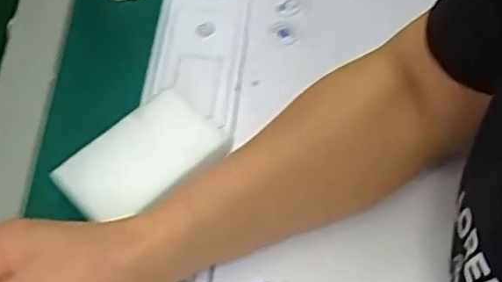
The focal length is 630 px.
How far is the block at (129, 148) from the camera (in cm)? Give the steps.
Endpoints: (74, 206), (202, 115)
Real span: about 10.4 cm
Span in pixels = sqrt((202 - 74)^2 + (206 - 115)^2) = 157 px
Distance = focal length * real span / span in pixels = 630 * 10.4 / 157 = 41.7 cm
